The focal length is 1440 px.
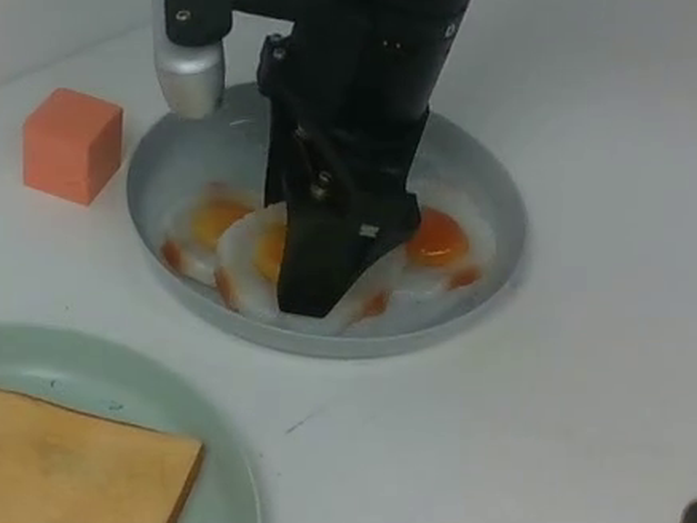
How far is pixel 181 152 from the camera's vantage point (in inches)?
27.30

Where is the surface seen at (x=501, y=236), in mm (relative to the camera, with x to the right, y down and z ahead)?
(71, -12, 680)

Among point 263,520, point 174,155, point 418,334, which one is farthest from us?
point 174,155

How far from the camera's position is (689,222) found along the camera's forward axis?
0.725 m

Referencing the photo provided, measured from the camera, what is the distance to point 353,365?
2.021 ft

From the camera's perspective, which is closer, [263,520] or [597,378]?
[263,520]

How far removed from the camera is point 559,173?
74.2cm

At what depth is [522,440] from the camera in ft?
1.960

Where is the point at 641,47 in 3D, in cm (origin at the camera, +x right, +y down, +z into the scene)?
(16.7, -12.3, 84.3)

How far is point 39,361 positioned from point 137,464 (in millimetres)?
77

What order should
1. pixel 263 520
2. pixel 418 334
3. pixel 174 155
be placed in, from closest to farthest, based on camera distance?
pixel 263 520
pixel 418 334
pixel 174 155

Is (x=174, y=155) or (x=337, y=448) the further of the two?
(x=174, y=155)

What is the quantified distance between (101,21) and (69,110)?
11.7cm

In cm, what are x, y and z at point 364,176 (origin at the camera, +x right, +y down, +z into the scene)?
(0.6, -3.4, 57.8)

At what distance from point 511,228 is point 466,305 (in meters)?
0.060

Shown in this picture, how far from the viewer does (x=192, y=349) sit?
60.8 centimetres

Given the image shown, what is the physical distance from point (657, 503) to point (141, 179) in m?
0.268

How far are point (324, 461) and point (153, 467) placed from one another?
0.248ft

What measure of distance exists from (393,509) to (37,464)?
0.138m

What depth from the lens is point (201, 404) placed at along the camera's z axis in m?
0.572

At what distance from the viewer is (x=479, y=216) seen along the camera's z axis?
2.278 ft

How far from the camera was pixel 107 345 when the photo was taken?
579 mm
